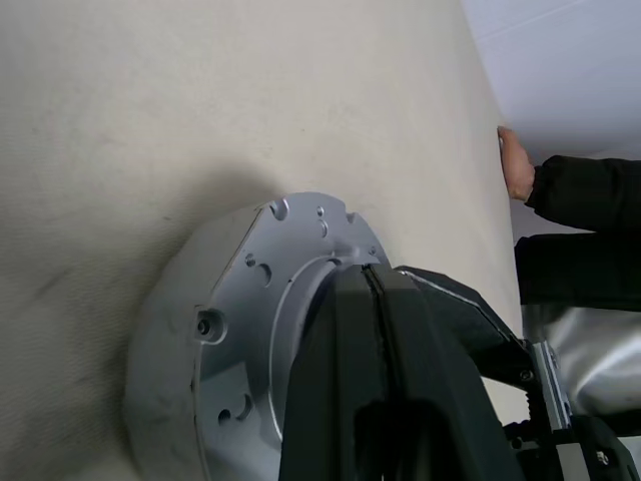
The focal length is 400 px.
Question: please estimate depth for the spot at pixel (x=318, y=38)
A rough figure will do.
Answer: About 7 inches

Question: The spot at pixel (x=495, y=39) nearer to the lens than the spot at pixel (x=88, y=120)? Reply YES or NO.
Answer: NO

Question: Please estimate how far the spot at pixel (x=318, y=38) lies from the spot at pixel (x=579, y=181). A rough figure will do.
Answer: About 31 inches

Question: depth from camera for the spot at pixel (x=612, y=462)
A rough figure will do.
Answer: About 6 inches

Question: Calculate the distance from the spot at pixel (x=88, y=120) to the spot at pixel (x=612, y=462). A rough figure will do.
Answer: About 8 inches

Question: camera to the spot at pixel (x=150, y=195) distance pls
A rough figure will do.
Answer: About 4 inches

